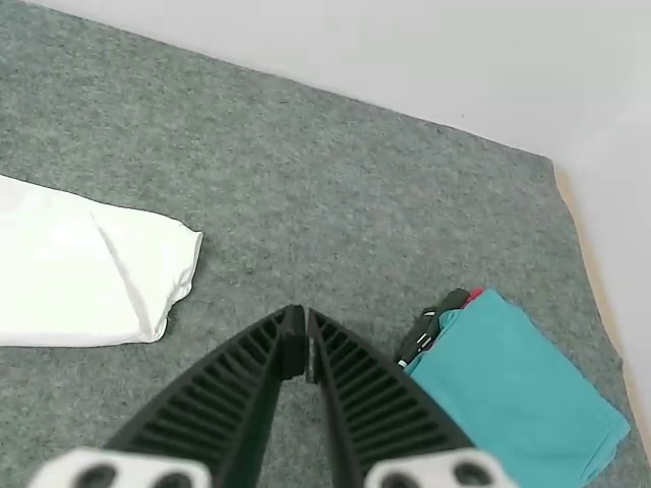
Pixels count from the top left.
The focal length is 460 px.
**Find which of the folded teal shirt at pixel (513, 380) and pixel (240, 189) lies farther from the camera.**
Pixel (240, 189)

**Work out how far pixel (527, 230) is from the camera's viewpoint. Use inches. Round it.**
22 in

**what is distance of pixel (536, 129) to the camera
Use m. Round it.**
0.61 m

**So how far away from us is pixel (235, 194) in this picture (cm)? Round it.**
44 cm

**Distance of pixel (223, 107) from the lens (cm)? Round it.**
48 cm

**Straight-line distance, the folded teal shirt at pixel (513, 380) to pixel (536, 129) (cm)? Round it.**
39 cm

